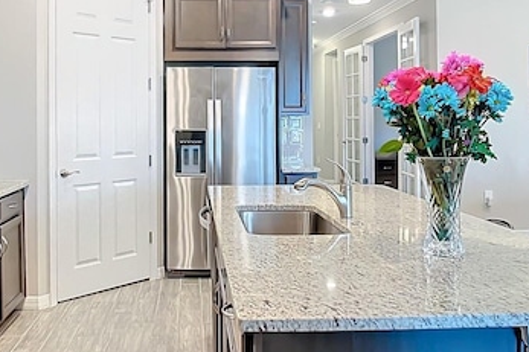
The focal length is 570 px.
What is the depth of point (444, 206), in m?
1.614
